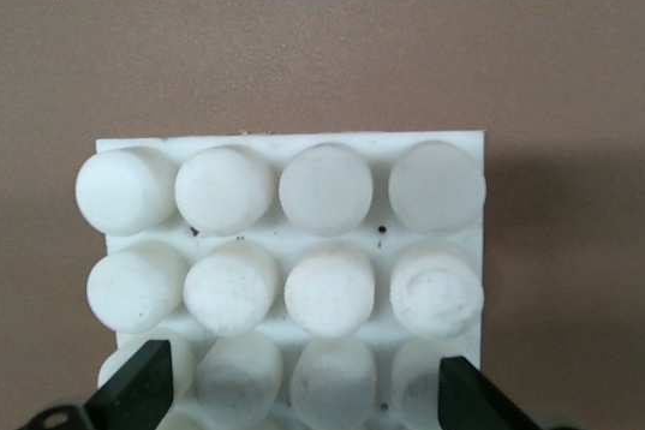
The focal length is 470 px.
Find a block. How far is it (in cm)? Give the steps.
Location: (305, 268)
Opposite edges: (91, 303), (483, 298)
Apparent size = sqrt((483 - 91)^2 + (303 - 298)^2) = 392 px
True size ≈ 11.9 cm
Distance = focal length * true size / apparent size = 470 * 11.9 / 392 = 14.3 cm
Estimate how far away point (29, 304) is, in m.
0.181
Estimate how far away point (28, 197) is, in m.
0.175
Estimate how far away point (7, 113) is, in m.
0.172
